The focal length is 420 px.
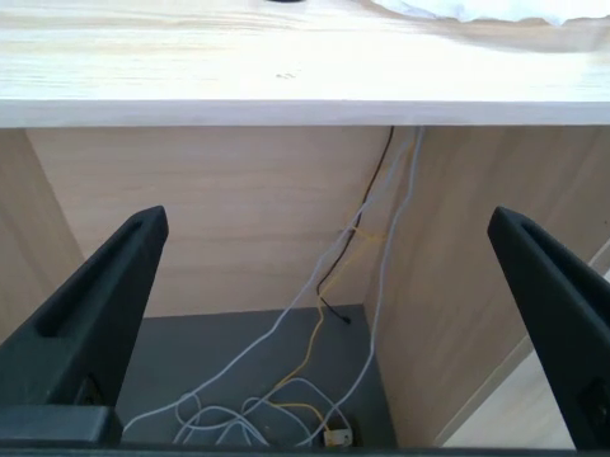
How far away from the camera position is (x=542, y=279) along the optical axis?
0.351 feet

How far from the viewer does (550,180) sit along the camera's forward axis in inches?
19.48

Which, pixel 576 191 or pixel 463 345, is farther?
pixel 463 345

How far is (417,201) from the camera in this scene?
847 millimetres

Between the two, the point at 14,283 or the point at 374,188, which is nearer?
the point at 14,283

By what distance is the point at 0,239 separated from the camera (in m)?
0.65

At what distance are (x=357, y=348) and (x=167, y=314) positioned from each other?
0.55 m

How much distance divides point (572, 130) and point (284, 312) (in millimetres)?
889

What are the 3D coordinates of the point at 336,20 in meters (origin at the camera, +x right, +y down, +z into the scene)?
(0.022, -0.150, 0.304)

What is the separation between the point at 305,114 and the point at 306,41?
0.06m

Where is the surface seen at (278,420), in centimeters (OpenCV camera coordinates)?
(-6.6, 47.8, 102.2)

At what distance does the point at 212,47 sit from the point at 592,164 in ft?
1.31

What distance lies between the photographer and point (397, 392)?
3.307 feet

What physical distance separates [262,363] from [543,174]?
83.6 centimetres

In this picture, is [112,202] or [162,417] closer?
[112,202]

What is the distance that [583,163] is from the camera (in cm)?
44.7

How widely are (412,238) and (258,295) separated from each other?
47.9 cm

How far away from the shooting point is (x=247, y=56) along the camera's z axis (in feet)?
0.88

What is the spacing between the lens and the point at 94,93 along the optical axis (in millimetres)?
239

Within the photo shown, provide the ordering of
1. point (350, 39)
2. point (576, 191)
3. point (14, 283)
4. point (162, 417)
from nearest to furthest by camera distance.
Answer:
1. point (350, 39)
2. point (576, 191)
3. point (14, 283)
4. point (162, 417)

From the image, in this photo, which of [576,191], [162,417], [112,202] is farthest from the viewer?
[162,417]

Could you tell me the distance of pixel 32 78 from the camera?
0.814ft

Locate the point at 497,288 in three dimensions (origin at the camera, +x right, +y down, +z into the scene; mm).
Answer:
(278, 88, 606)
